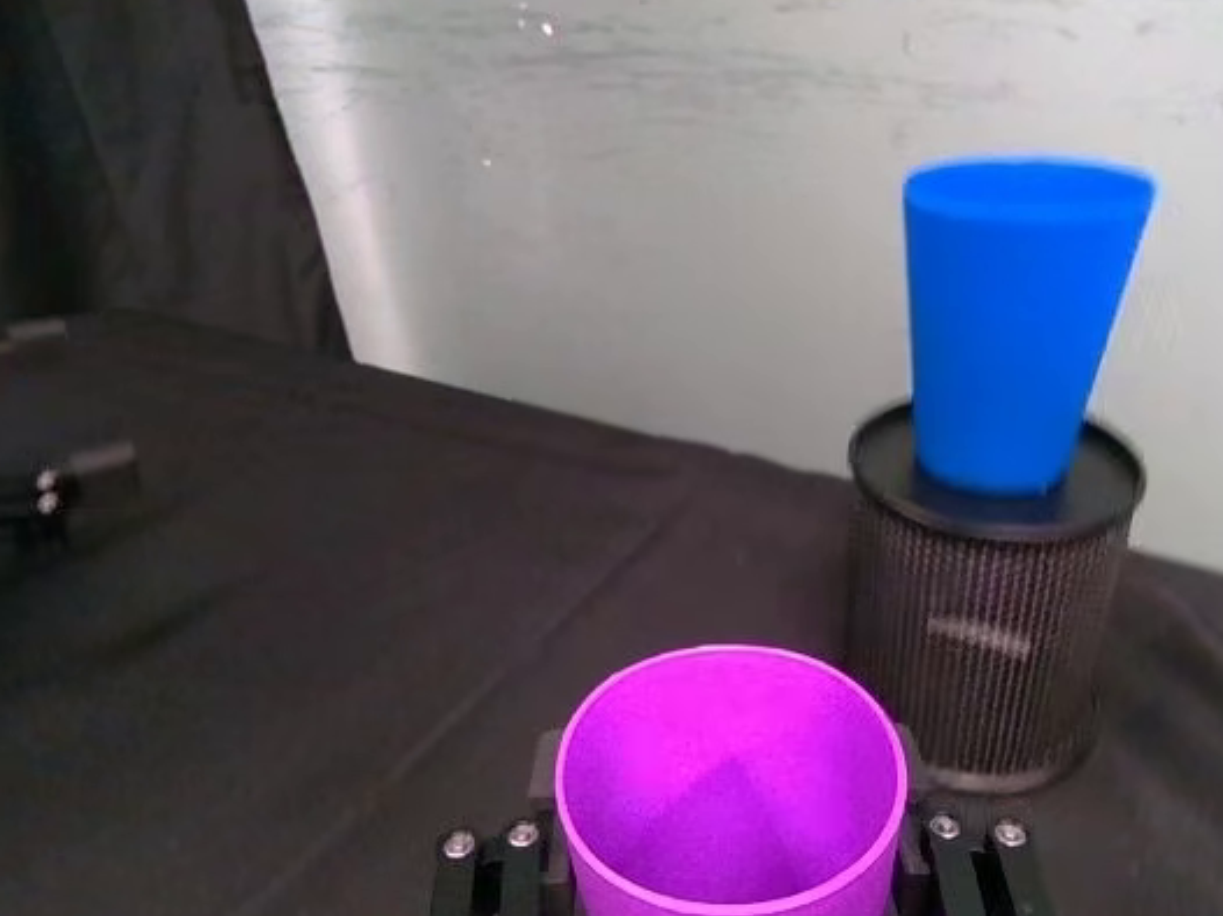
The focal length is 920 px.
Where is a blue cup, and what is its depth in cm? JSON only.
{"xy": [1019, 242], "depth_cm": 21.6}
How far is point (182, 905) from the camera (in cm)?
26.2
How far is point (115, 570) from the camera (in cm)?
41.4
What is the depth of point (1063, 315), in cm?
22.4
